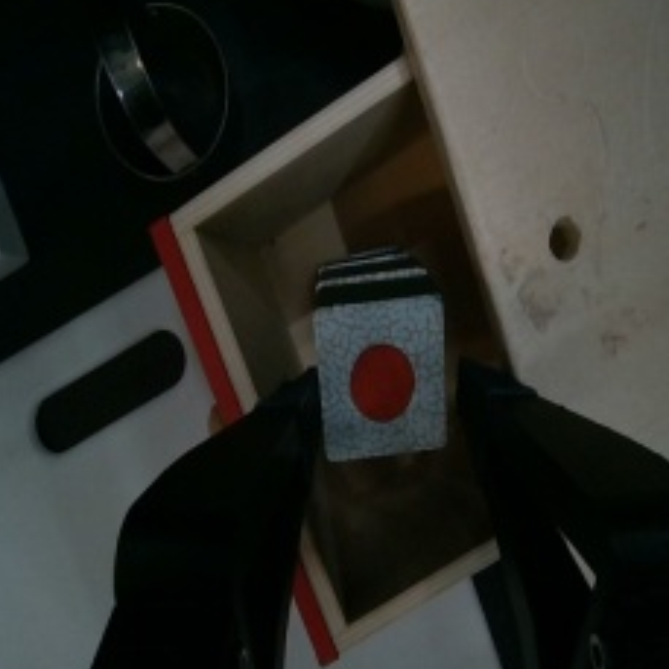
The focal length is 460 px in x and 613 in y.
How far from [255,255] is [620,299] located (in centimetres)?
14.9

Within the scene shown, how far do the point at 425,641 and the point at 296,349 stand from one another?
0.449ft

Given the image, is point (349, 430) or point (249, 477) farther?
point (349, 430)

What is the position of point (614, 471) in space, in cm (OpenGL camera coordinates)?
(4.9, -1.8, -7.8)

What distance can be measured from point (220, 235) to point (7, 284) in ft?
0.483

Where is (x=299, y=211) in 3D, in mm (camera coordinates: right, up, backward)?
(-16, 41, -206)

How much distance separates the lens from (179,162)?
0.639 ft

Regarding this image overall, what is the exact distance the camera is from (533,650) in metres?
0.098

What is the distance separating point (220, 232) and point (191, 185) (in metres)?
0.085

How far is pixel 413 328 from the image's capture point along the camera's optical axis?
13.3 cm

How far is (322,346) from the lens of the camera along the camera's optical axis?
0.446 feet

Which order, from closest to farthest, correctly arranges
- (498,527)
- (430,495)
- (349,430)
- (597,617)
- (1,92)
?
(597,617)
(498,527)
(349,430)
(430,495)
(1,92)

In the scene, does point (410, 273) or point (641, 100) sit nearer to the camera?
point (641, 100)

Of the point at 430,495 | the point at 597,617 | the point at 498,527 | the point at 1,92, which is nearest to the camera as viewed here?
the point at 597,617

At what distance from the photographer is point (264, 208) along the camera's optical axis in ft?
0.550

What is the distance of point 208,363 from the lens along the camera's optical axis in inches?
5.58

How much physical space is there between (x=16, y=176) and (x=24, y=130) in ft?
0.060

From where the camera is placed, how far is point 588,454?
8.4cm

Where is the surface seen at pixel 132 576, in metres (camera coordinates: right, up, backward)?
(-0.031, -0.028, -0.072)

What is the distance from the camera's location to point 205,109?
231 millimetres

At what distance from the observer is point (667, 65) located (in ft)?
0.389
